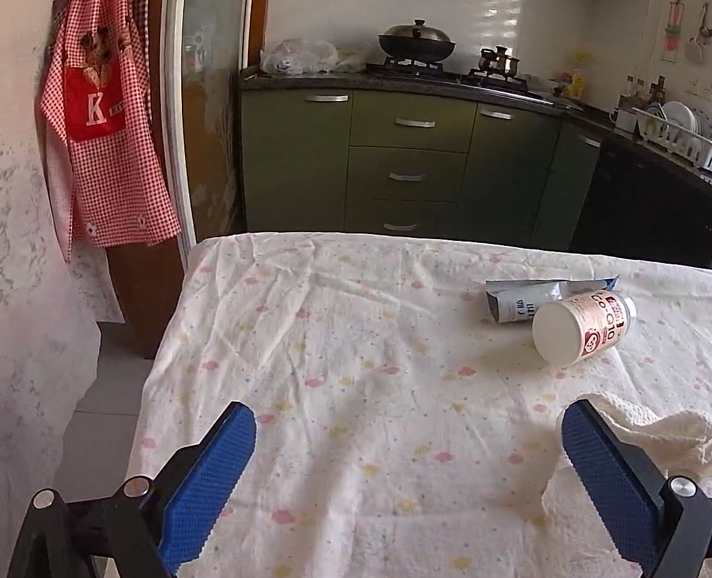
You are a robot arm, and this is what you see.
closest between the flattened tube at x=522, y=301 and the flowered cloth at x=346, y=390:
flowered cloth
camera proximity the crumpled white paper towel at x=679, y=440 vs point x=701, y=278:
crumpled white paper towel at x=679, y=440
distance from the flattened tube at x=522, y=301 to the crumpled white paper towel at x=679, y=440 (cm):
15.7
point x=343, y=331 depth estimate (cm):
26.1
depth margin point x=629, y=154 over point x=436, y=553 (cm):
81.7
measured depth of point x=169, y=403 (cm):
20.3
